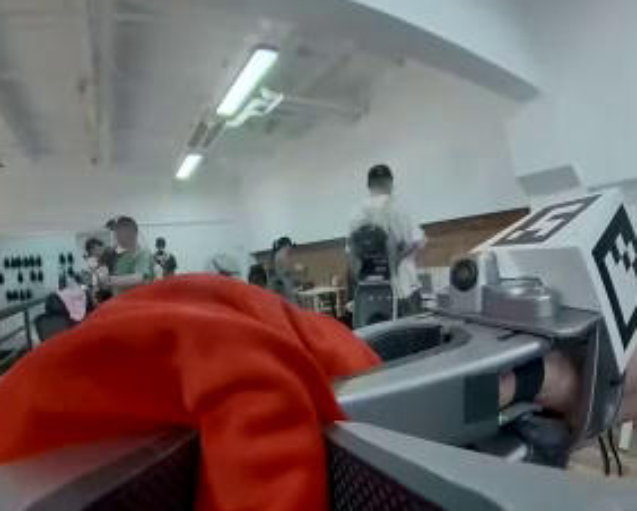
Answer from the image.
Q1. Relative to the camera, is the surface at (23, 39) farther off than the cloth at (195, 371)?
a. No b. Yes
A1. b.

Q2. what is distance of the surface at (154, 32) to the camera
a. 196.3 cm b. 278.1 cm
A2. b.

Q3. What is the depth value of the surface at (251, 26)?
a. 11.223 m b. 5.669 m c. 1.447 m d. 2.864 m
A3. d.

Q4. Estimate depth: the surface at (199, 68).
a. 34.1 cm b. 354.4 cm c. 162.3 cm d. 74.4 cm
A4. b.

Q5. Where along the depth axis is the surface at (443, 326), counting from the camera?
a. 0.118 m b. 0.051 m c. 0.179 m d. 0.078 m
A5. c.

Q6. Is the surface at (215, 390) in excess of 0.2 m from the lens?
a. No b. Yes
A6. a.

